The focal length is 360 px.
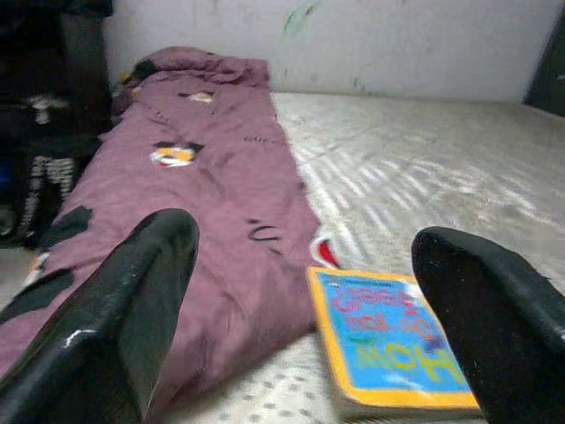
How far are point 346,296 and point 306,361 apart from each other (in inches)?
3.74

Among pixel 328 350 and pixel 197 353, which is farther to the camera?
pixel 328 350

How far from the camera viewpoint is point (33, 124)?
101.5 centimetres

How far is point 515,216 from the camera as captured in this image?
26.69 inches

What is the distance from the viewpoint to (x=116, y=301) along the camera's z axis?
6.0 cm

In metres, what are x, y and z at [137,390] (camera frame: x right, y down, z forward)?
(-0.027, 0.034, 0.067)

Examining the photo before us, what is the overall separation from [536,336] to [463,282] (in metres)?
0.020

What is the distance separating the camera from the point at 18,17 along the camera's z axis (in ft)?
2.799

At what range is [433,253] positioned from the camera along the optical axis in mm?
93

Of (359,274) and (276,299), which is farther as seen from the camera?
(359,274)

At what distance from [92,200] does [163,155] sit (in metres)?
0.222

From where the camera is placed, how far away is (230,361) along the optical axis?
303 mm

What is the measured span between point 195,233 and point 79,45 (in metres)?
1.169

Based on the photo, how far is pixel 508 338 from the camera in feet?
0.212

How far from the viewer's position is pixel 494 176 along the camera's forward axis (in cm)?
85.3

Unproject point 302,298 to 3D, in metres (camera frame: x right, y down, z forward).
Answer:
(0.021, 0.097, 0.401)

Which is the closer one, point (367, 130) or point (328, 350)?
point (328, 350)
